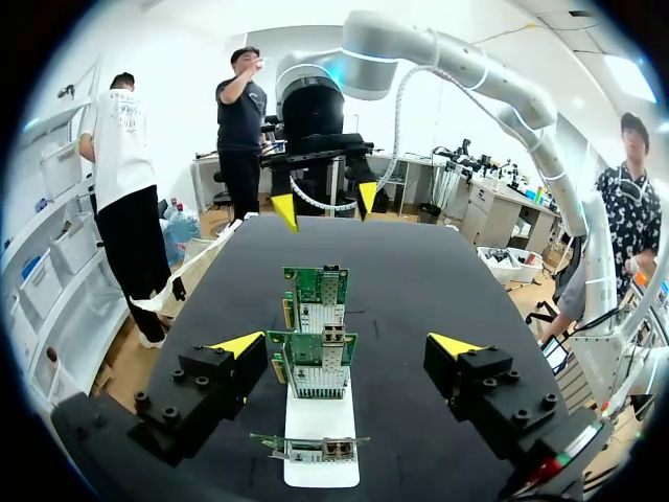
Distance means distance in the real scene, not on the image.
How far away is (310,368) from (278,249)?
0.37 metres

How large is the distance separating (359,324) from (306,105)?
1.036ft

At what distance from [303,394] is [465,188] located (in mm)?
2332

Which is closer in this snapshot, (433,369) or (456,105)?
(433,369)

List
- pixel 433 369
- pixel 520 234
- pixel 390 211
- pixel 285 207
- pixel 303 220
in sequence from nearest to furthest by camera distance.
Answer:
pixel 433 369 → pixel 285 207 → pixel 303 220 → pixel 520 234 → pixel 390 211

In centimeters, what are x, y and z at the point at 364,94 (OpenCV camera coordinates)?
(3.3, -27.6, 30.2)

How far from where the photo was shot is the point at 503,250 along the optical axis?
170.7 cm

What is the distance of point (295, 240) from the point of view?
0.54 metres

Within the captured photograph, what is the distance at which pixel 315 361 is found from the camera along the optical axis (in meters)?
0.17

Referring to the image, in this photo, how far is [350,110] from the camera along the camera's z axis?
229.6cm

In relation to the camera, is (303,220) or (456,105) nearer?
(303,220)

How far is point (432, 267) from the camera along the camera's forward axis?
0.49 m

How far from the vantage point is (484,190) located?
1594 mm

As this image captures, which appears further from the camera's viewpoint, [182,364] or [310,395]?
[310,395]

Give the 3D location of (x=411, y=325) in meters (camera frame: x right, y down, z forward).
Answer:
(0.112, 0.117, 0.346)

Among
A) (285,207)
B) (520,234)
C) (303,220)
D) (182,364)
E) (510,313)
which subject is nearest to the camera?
(182,364)

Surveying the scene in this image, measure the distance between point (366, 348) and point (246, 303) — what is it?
21.9 centimetres

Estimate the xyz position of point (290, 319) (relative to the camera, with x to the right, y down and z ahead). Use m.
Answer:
(-0.064, 0.075, 0.246)

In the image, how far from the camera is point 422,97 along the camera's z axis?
216.4 cm

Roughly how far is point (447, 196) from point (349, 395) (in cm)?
251.0

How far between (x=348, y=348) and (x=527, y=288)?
7.943 feet

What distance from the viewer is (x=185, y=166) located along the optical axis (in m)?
1.92

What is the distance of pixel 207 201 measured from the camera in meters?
2.45
